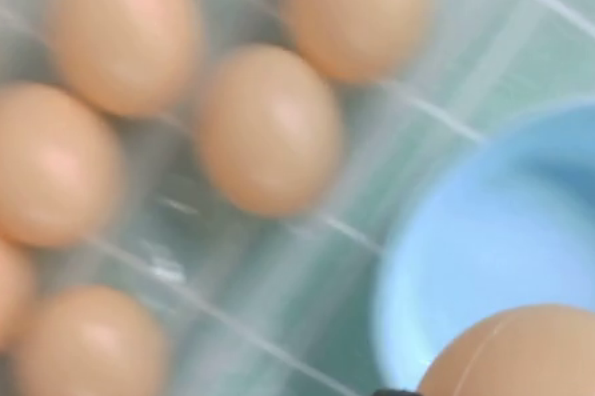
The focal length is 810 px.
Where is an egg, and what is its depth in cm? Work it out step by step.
Position in the image: (268, 120)
Opposite edges: (248, 211), (292, 52)
Size in pixels = √((292 − 248)² + (211 − 52)²) = 165 px
Physical size ≈ 4.9 cm
Depth = focal length × physical size ÷ size in pixels = 810 × 4.9 ÷ 165 = 24.1 cm
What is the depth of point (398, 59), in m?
0.246
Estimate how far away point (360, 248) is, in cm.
27.1
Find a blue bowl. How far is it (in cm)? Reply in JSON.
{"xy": [564, 211], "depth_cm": 26.1}
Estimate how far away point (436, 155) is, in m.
0.267
